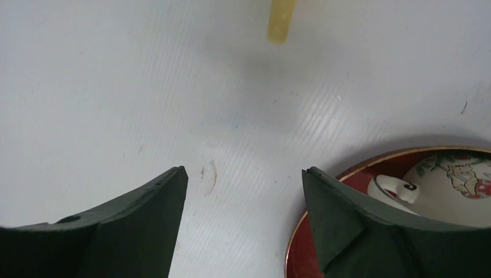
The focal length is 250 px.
What's the remaining forward stroke to the mug near 442,191?
=> About 1.8 centimetres.
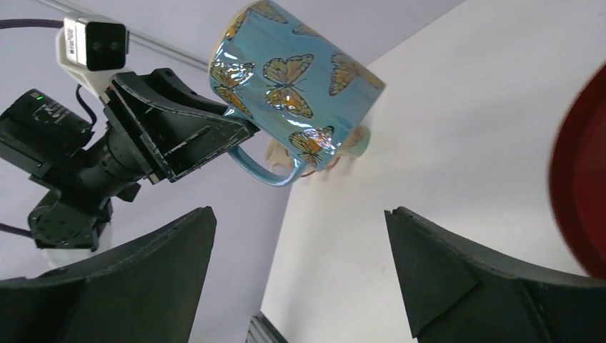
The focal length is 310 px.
What's the remaining forward stroke to the blue mug near 293,86?
=> About 9.4 centimetres.
